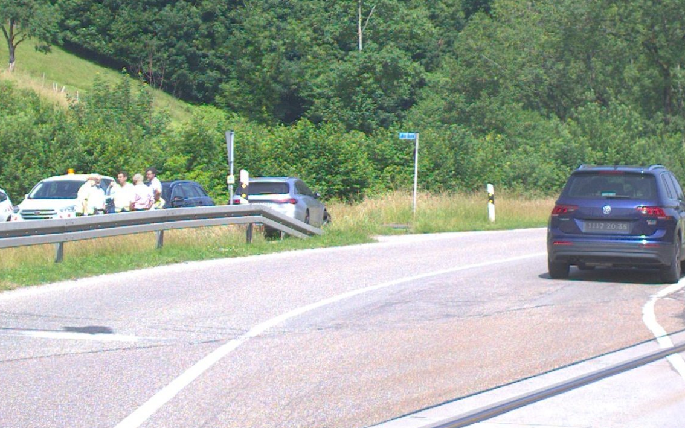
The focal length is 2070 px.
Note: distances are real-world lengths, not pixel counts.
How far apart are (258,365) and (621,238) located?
45.2 feet

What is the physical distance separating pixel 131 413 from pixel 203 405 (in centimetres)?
57

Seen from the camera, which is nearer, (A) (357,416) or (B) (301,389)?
(A) (357,416)

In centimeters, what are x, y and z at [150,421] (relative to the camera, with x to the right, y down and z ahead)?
(-107, 115, 1150)

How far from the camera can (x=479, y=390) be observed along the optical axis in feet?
44.9

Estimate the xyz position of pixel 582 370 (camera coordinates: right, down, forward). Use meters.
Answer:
(1.71, 1.11, 14.82)

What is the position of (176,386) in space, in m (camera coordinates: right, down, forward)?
(-1.06, 1.09, 13.18)

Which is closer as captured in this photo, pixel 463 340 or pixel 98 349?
pixel 98 349

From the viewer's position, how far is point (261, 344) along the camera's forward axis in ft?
52.9

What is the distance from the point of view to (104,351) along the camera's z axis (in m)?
15.5

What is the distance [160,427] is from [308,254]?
1888 centimetres

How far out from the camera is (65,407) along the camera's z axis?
1210 centimetres

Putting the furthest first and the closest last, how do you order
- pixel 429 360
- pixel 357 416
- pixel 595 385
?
pixel 429 360, pixel 595 385, pixel 357 416

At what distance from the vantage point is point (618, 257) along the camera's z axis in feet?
92.2

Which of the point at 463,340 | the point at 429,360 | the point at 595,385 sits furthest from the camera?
the point at 463,340

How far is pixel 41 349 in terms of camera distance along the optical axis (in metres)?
15.3

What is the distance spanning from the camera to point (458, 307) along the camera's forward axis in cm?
2148

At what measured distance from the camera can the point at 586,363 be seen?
50.4 feet

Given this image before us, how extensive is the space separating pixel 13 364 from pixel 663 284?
1385 centimetres

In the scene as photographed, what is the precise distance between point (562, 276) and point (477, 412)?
15187mm

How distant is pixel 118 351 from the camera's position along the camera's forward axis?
1549 cm

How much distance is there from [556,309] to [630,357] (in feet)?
17.9
